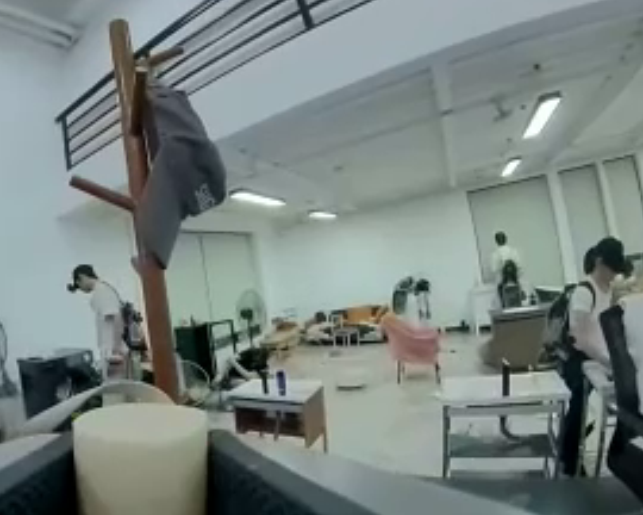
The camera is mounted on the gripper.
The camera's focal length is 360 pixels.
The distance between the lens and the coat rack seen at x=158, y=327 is 0.40 m.
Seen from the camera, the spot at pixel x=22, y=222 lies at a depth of 2.77 m.
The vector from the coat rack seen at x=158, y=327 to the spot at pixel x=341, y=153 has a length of 3.72 m.
